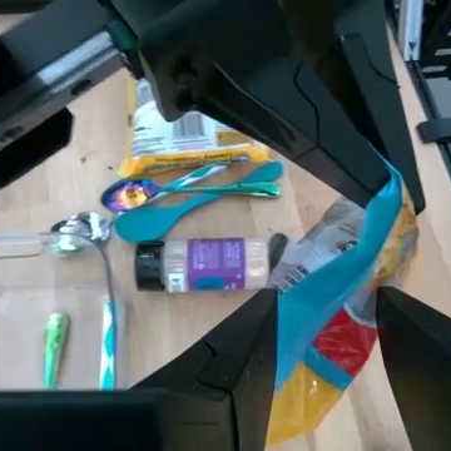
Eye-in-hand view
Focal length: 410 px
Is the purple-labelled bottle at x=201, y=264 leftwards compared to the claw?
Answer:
Yep.
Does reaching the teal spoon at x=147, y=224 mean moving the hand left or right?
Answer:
Left.
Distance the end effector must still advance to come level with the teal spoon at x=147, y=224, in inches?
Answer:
10.3 in.
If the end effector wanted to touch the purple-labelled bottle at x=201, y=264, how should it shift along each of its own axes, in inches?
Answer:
3.2 in to the left, 3.5 in down and 8.3 in forward.
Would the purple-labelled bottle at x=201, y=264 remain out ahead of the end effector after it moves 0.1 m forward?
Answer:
Yep.
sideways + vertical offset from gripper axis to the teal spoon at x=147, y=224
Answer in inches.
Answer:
5.6 in to the left and 2.8 in down.
